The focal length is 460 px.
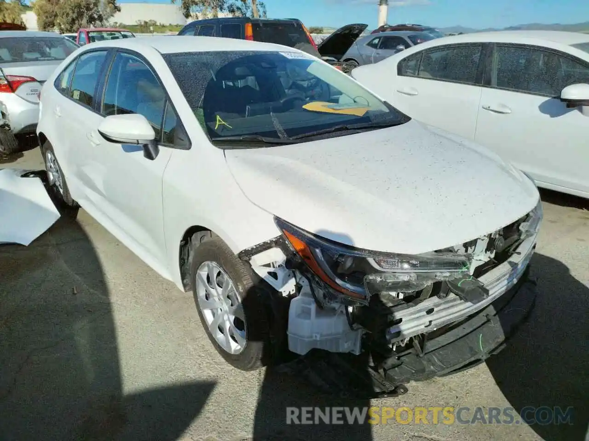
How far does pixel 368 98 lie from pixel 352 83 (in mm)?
208

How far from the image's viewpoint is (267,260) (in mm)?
2072

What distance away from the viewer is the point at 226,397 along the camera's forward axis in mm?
2400

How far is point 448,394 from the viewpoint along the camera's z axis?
2.42 metres

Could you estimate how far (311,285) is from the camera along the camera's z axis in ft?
6.45

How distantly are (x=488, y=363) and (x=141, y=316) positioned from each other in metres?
2.16

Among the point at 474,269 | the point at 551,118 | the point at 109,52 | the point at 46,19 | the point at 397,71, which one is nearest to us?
the point at 474,269

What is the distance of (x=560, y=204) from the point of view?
4.72m

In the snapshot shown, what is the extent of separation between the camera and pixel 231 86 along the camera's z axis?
2902mm

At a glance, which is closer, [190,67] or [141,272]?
[190,67]

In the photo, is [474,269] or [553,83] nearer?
[474,269]

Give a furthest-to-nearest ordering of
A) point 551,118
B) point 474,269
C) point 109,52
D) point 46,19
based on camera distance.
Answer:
point 46,19 > point 551,118 > point 109,52 > point 474,269

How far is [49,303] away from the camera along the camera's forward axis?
3.19 m

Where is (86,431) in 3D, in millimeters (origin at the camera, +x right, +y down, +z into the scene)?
(-1003, 1018, 2219)

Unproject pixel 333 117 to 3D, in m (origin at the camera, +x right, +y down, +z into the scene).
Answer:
(0.25, -0.66, 2.94)

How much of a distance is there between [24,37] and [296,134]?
6387 millimetres

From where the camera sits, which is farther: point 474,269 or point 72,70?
point 72,70

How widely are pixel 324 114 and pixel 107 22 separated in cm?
5357

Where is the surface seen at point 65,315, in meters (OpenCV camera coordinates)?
(-1.52, 0.63, 3.05)

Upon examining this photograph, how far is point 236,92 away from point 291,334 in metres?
1.59

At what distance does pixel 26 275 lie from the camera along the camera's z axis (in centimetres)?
355

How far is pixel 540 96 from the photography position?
14.3 ft

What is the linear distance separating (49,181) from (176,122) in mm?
2749
